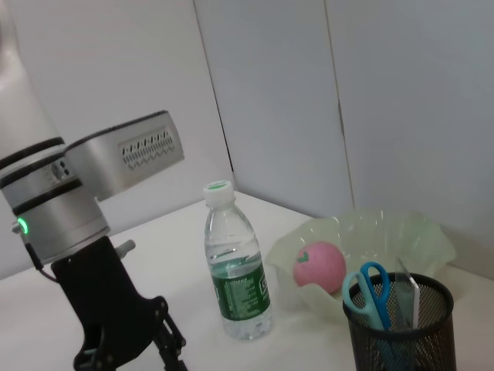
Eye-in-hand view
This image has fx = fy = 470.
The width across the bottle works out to 2.3 inches.
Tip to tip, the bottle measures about 7.1 inches.
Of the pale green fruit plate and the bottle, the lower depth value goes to the bottle.
